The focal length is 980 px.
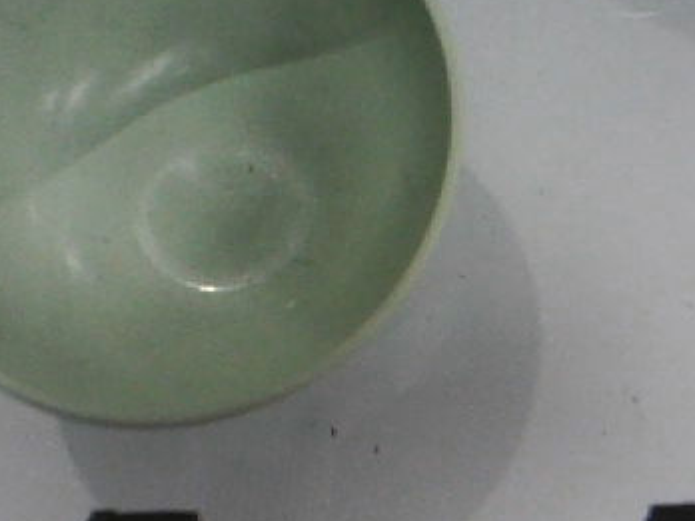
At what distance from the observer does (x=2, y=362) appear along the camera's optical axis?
0.226 metres

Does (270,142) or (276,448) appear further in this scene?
(270,142)

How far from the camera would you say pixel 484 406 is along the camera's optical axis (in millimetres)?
263

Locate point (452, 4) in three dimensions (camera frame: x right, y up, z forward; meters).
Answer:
(0.031, 0.075, 0.294)

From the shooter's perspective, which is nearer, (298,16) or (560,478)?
(560,478)

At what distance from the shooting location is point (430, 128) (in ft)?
0.804

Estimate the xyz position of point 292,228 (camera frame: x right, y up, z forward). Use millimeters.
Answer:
(-16, 9, 282)

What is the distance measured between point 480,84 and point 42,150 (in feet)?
0.413

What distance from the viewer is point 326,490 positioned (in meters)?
0.262

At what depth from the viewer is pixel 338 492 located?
10.30 inches

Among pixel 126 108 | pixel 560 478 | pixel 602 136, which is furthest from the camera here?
pixel 126 108

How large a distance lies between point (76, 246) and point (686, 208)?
0.172 m

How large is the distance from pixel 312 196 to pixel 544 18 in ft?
0.280

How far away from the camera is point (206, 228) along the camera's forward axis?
0.286 metres

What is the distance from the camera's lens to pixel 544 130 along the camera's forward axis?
0.280 metres

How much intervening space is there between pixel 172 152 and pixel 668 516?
0.708 ft

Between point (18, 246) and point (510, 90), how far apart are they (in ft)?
0.469

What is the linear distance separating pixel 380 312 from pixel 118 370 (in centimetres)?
7.3

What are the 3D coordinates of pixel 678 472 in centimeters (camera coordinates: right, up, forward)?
(8.7, -5.6, 25.2)

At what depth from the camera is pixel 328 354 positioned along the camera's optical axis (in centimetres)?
21.8

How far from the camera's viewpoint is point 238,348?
0.261 m

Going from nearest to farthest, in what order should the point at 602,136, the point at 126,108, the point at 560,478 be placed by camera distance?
the point at 560,478 < the point at 602,136 < the point at 126,108
